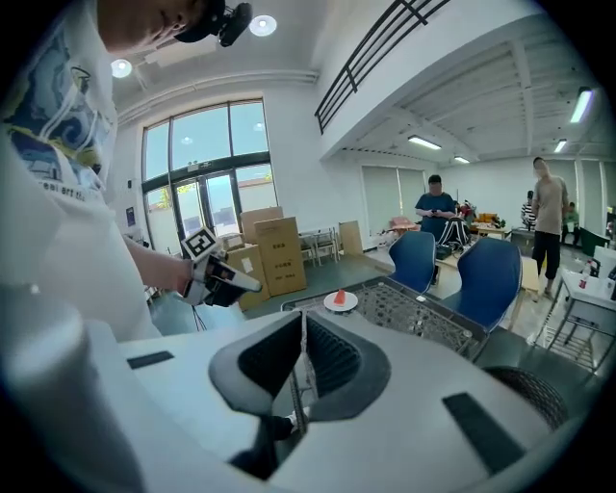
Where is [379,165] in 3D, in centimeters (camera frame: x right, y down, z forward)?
(230.3, -246.4, 399.4)

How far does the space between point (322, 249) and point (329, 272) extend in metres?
1.022

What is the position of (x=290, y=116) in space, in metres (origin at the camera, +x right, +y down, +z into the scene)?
(-0.436, -3.356, 3.107)

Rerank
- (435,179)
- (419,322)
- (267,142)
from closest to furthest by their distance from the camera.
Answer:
(419,322)
(435,179)
(267,142)

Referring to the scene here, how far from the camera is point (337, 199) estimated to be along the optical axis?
3770mm

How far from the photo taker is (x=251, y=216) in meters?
2.417

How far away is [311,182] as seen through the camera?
11.612 ft

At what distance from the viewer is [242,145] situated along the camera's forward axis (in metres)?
3.145

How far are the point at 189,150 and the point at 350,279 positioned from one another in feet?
15.871

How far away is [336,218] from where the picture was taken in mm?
3828

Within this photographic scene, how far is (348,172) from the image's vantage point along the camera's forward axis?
374.3 centimetres

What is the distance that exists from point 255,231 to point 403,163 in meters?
5.476

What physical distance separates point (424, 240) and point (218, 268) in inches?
50.59

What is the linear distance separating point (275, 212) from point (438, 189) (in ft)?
8.680

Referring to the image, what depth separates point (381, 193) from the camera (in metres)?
4.225

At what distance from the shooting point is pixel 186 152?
275.3 cm

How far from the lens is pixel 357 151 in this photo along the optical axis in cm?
372.1

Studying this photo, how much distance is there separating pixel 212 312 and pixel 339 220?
3460 mm

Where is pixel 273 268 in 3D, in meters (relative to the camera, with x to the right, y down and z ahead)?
(-0.471, 0.359, 2.034)

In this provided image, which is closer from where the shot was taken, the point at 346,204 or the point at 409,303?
the point at 409,303

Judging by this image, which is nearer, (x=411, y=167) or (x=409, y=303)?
(x=409, y=303)

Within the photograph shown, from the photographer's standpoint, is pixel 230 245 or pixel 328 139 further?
pixel 328 139

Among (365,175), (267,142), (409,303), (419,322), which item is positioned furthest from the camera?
(365,175)
